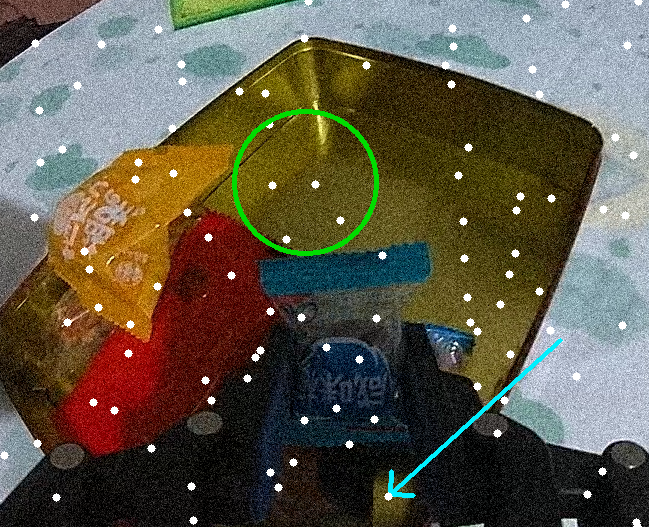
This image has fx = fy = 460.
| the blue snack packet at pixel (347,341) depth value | 0.106 metres. |
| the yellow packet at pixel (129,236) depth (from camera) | 0.151 metres. |
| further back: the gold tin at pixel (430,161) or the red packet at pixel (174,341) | The gold tin. |
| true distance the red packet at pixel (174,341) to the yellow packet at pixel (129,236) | 0.039 metres. |
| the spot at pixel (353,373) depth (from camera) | 0.104 metres. |
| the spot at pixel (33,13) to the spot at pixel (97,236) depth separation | 1.342 metres. |
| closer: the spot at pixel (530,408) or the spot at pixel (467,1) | The spot at pixel (530,408). |
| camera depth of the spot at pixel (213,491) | 0.069 metres. |
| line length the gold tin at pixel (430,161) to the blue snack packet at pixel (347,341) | 0.159 metres. |
